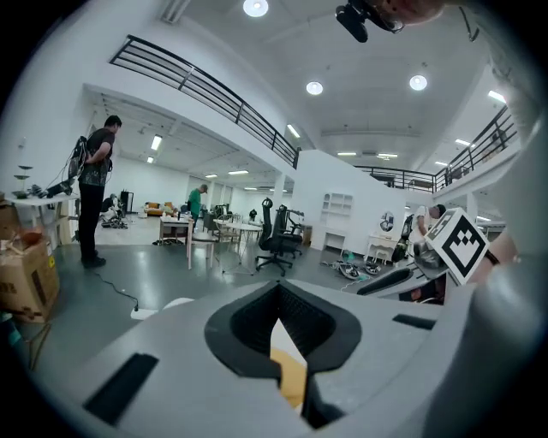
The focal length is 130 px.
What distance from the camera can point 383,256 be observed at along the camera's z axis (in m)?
3.09

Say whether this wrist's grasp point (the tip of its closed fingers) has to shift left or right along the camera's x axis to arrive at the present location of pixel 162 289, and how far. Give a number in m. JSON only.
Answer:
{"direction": "left", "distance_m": 1.134}

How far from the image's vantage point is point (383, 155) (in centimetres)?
606.6

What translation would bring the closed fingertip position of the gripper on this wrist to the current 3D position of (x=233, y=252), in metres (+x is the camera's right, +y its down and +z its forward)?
(-0.856, 0.677, 2.436)

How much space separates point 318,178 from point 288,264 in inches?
136.42

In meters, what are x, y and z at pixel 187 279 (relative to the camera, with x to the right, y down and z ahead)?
(-1.023, 0.735, 1.278)

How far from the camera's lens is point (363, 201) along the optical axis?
3659 millimetres

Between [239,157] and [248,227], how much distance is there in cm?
331.8

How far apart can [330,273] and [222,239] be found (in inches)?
108.69

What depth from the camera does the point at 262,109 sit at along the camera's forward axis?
3.44 m

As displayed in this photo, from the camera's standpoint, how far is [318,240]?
397.7 centimetres

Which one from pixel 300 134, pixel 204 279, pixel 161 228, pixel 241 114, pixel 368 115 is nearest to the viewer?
pixel 204 279

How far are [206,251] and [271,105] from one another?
5.00m

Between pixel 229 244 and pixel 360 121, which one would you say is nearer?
pixel 229 244

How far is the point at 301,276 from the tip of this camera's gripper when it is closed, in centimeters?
208.5

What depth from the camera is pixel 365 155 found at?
22.149ft

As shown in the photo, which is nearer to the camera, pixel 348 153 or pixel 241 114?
pixel 241 114

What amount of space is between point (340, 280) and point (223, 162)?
520.8cm

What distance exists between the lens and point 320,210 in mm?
4384

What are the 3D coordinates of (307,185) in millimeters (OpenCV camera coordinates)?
(1266, -1230, 4764)

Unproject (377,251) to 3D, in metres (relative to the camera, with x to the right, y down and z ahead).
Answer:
(3.017, 0.994, 3.162)

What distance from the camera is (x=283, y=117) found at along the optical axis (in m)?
4.40

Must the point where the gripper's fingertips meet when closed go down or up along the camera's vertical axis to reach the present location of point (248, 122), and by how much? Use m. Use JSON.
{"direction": "up", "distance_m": 2.785}

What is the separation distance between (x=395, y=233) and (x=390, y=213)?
2.065 feet

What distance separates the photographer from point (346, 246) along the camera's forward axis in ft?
12.67

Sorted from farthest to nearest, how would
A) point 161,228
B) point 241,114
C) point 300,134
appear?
point 300,134 > point 241,114 > point 161,228

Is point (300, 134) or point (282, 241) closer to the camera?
point (282, 241)
